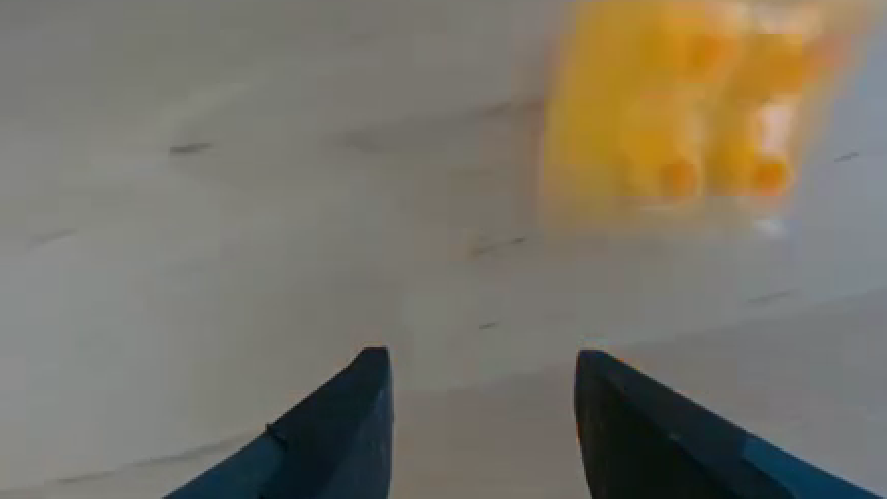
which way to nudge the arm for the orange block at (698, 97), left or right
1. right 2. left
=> 1
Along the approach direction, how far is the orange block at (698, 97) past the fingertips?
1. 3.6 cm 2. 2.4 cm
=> 2
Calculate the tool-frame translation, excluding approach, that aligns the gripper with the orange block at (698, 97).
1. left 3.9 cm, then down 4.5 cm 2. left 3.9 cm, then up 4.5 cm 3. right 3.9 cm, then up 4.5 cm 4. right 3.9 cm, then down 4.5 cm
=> 3
